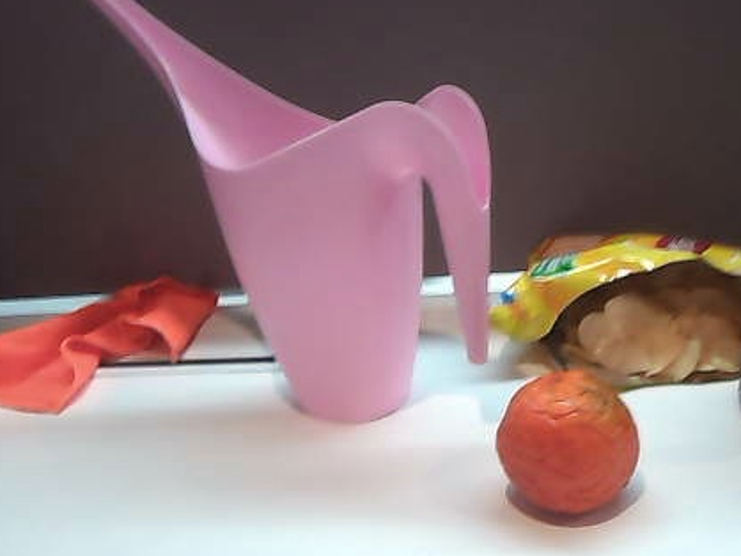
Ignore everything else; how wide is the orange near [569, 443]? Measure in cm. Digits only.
7.2
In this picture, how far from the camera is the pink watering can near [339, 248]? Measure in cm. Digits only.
48.1
